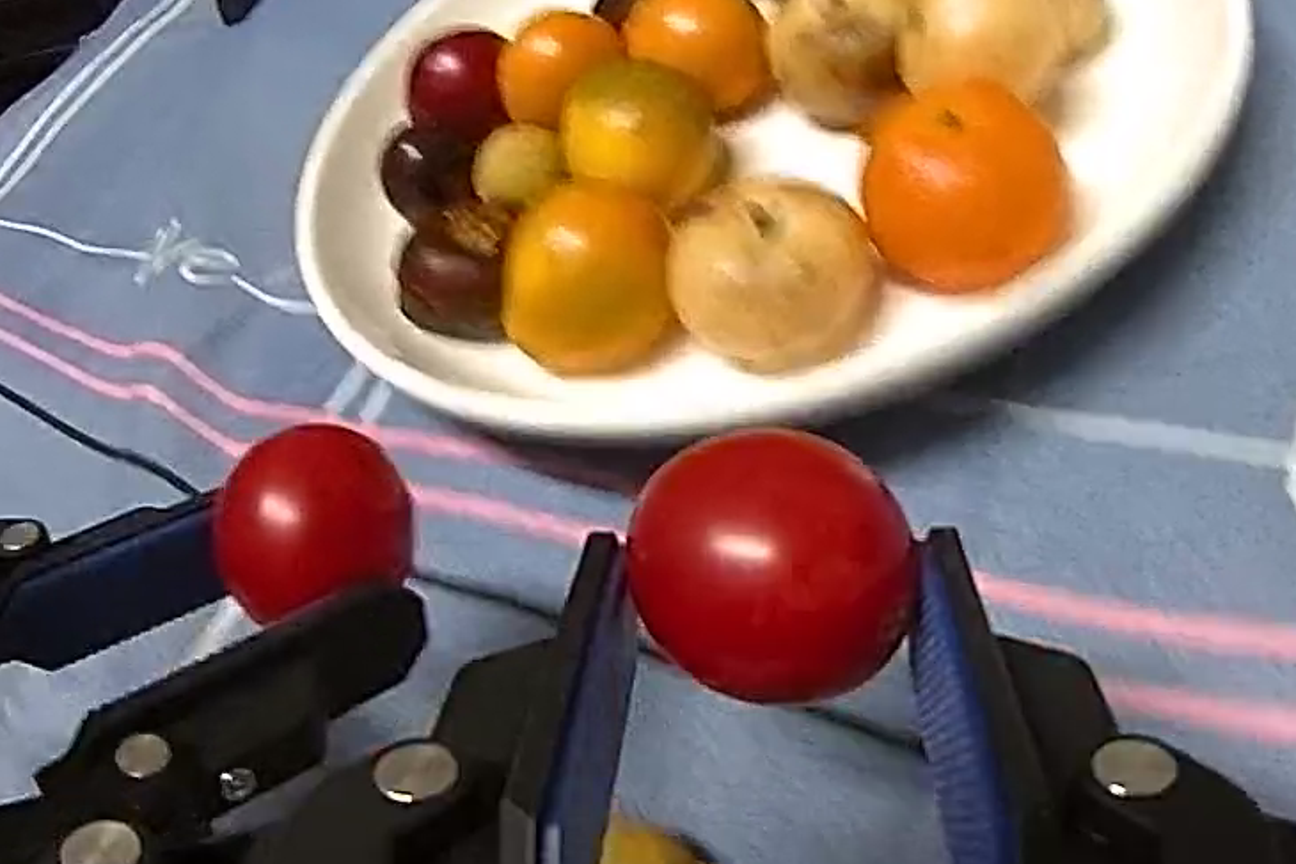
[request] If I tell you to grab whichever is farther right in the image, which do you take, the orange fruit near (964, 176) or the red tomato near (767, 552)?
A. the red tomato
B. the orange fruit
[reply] B
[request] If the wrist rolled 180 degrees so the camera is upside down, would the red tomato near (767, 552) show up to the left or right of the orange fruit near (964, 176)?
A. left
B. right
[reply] B
